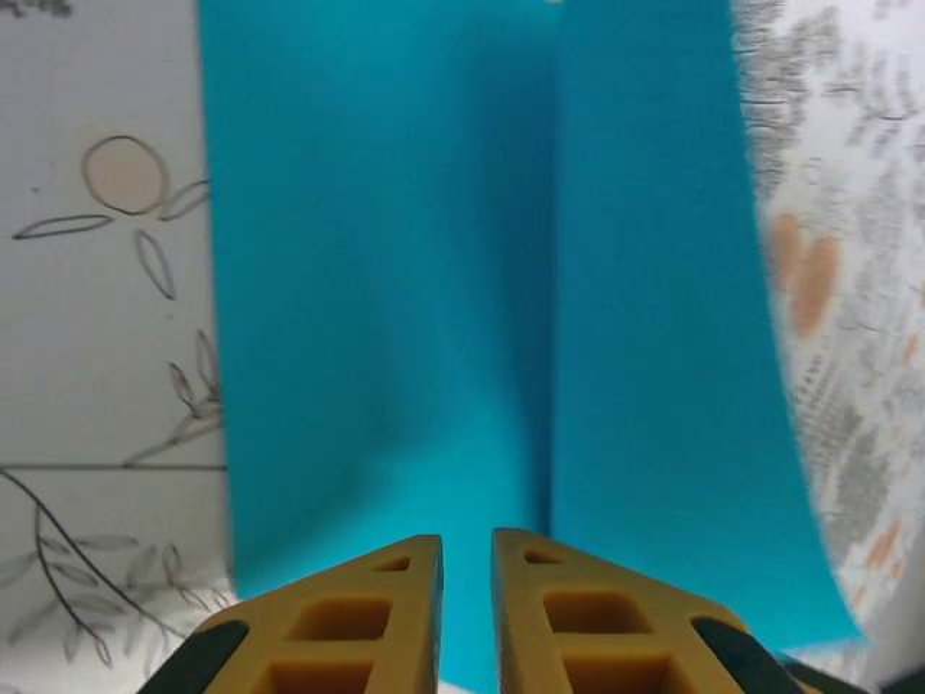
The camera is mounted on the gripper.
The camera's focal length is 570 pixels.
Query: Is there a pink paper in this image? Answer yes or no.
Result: no
